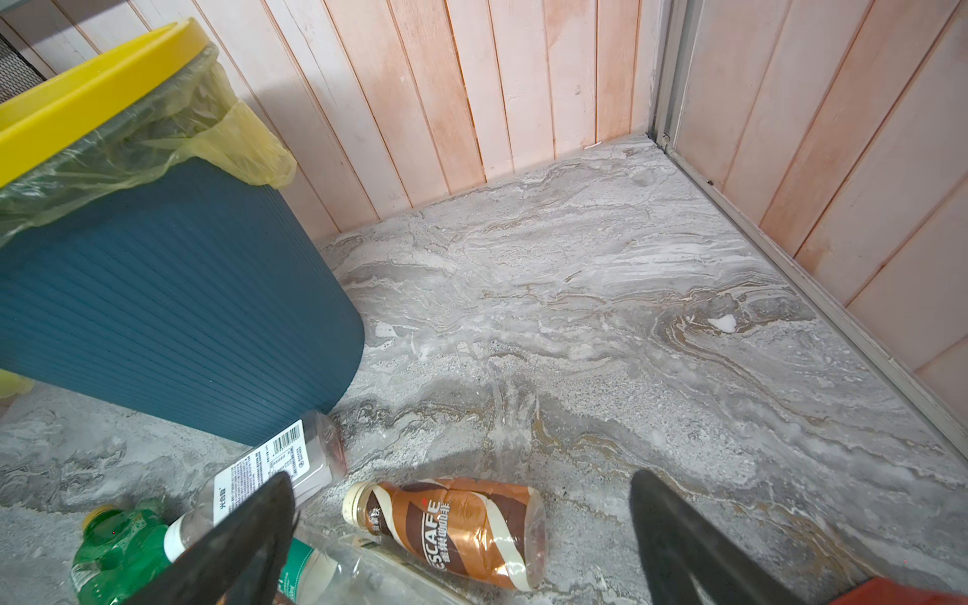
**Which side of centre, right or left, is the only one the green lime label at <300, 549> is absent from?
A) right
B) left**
A

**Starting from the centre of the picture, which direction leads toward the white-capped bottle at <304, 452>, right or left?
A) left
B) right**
A

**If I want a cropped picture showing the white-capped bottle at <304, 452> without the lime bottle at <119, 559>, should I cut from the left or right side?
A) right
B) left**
B

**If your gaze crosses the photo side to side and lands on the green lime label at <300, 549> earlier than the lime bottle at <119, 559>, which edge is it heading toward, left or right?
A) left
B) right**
A

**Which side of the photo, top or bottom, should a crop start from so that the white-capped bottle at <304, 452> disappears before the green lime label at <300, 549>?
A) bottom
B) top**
B

